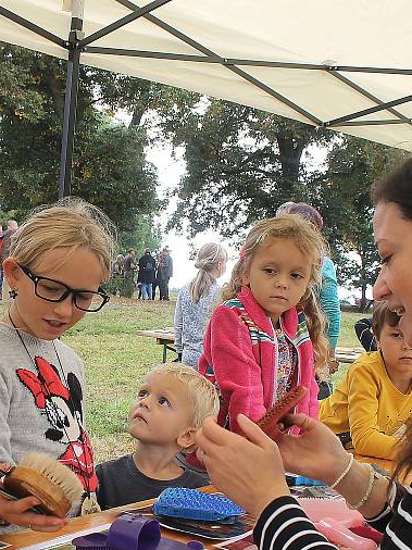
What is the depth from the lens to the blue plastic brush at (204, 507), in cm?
162.1
